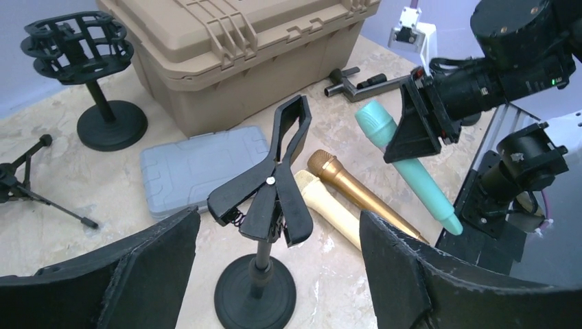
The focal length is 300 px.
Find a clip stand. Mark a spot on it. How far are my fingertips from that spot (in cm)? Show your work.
Where the fingertips would meet: at (279, 215), depth ≈ 14.8 cm
Clip stand: at (243, 288), depth ≈ 39.0 cm
Forward = object depth - fingertip depth = 39.0 - 14.8 = 24.2 cm
Right of the fingertips ≈ -6.1 cm
Down from the fingertips ≈ 13.7 cm
Total distance = √(forward² + right² + down²) = √(24.2² + (-6.1)² + 13.7²) = 28.5 cm
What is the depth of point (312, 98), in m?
0.635
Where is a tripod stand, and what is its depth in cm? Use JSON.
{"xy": [15, 190], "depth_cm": 39.0}
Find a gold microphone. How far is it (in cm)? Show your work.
Pixel: (324, 164)
Opposite edges: (311, 155), (427, 241)
Span in pixels = √((427 - 311)² + (241 - 155)²) = 144 px
Actual span ≈ 23.0 cm
Distance from the camera = focal length · actual span / span in pixels = 300 · 23.0 / 144 = 47.9 cm
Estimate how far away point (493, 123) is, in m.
0.673
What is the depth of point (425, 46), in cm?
33.6
